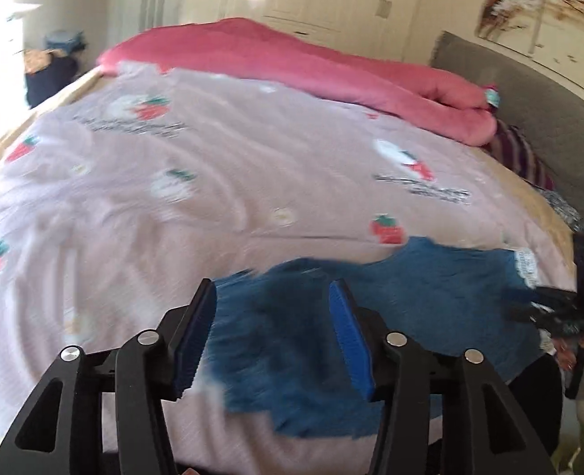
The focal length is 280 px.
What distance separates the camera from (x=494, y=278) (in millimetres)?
345

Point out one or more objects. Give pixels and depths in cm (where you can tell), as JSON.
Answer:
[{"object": "pink strawberry bedspread", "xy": [183, 185], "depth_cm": 34.3}, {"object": "grey headboard", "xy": [540, 114]}, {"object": "folded pink quilt", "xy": [317, 65], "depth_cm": 72.7}, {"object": "blue denim pants", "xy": [317, 337], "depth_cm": 22.1}]

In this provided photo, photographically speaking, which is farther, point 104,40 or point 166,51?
point 104,40

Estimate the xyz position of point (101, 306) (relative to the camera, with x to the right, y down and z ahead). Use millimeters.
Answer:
(-172, 67, 202)

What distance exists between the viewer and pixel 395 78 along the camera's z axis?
105.6 cm

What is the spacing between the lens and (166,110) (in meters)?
0.494

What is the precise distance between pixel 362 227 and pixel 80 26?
9.979ft

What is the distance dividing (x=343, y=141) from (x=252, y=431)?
1.781ft

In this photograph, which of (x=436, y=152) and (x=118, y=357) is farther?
(x=436, y=152)

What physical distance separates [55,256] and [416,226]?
19.60 inches

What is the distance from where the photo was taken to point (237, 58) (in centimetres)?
68.1

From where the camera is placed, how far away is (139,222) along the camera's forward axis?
28.1cm

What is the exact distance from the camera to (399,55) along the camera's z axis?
2401 millimetres

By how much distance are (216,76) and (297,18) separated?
7.237 feet

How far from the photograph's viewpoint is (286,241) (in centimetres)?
32.5

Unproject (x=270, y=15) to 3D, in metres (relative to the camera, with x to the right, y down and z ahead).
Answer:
(-0.165, -2.117, 2.005)

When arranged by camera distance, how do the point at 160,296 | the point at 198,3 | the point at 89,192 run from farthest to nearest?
the point at 198,3 > the point at 89,192 > the point at 160,296

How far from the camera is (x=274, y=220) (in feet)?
1.139
